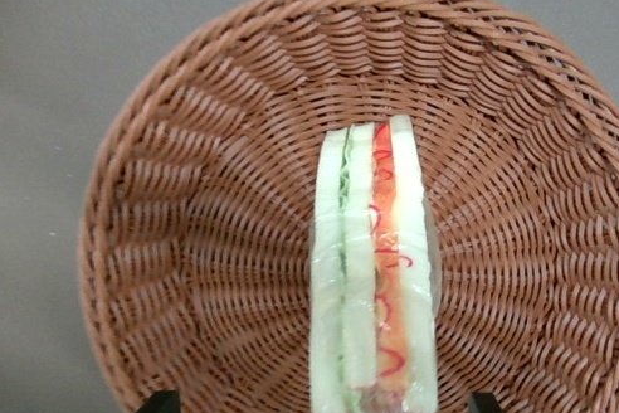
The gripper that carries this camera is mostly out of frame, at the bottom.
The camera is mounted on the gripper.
**Question:** The sandwich at [375, 287]: how far in front of the fingers, along the direction the hand points? [mm] Leave out the unit.
**Answer:** 33

**Question:** Based on this wrist cam shot, is the sandwich at [375, 287] left of where the TCP is now? Reply YES or NO.
**Answer:** NO.

**Question:** Using the camera on my hand, how far up or down is the sandwich at [375, 287] from where I point? [mm] Leave out the unit. Positive means down.
**Answer:** -30

